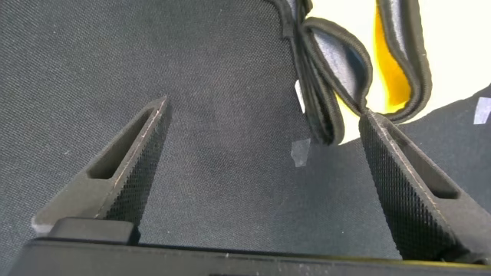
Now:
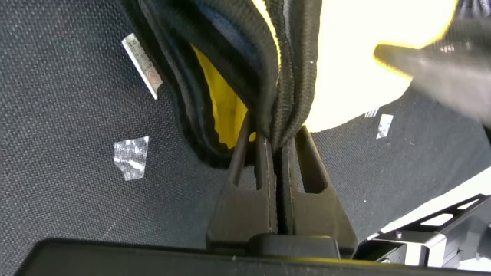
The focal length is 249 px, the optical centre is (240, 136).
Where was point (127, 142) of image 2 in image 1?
[299, 142]
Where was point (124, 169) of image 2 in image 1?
[296, 159]
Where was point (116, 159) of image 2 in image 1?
[292, 152]
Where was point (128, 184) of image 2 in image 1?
[297, 169]
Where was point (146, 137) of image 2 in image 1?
[309, 139]
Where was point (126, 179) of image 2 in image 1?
[296, 165]
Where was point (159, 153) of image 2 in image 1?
[315, 149]
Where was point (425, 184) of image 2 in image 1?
out of view
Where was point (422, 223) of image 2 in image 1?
out of view
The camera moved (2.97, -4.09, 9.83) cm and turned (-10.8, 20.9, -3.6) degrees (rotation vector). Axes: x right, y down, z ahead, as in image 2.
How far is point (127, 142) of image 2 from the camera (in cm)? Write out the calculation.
Match in image 1: (299, 142)
Lens distortion: small
Corrected for the turn = (299, 142) rotated by (10.8, -20.9, 3.6) degrees = (208, 95)
Parallax in x = 208 − 127 = 81 px
Pixels from centre = 208 − 240 = -32 px
Depth = (focal length × move right − pixels from centre × move ahead) / parallax = (249 × 2.97 − (-32) × 9.83) / 81 = (739.53 − (-314.56)) / 81 = 1054.09 / 81 = 13.0 cm
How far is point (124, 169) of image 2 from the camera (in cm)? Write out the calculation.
Match in image 1: (296, 159)
Lens distortion: small
Corrected for the turn = (296, 159) rotated by (10.8, -20.9, 3.6) degrees = (204, 112)
Parallax in x = 204 − 124 = 80 px
Pixels from centre = 204 − 240 = -36 px
Depth = (focal length × move right − pixels from centre × move ahead) / parallax = (249 × 2.97 − (-36) × 9.83) / 80 = (739.53 − (-353.88)) / 80 = 1093.41 / 80 = 13.7 cm
